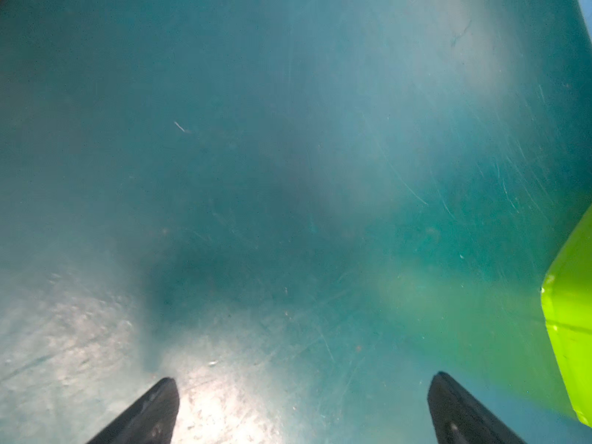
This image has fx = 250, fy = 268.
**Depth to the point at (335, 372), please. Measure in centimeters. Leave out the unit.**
16

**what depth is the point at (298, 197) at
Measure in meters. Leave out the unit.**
0.15

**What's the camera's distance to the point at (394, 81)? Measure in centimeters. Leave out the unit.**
18

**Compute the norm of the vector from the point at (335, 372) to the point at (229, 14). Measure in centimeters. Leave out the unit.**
21

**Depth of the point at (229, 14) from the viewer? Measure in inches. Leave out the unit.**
6

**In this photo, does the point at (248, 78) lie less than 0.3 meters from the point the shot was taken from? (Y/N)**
Y

